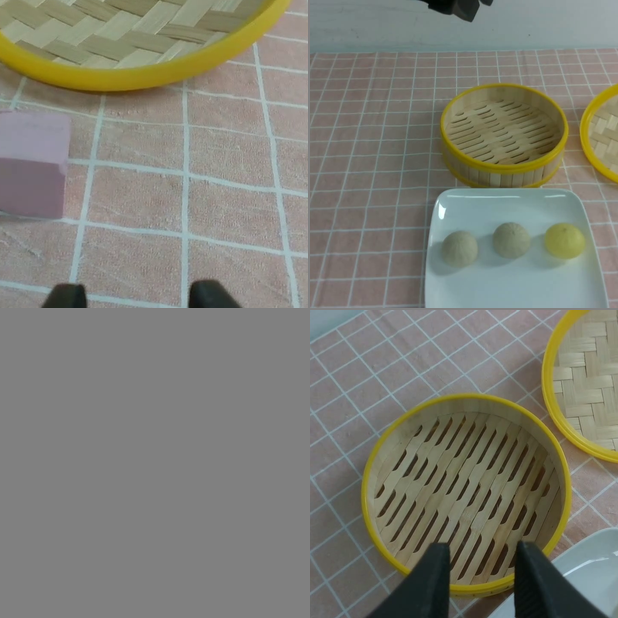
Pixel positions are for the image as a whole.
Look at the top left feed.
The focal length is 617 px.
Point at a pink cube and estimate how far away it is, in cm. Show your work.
Position in the image: (29, 160)
Edges: (22, 215), (32, 111)
Apparent span = sqrt((32 - 22)^2 + (215 - 111)^2) = 104 px
Real span: about 4.8 cm
Distance from the camera = focal length * real span / apparent span = 617 * 4.8 / 104 = 28.5 cm
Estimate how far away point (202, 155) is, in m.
0.33
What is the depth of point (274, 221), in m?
0.30
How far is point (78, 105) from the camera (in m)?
0.35
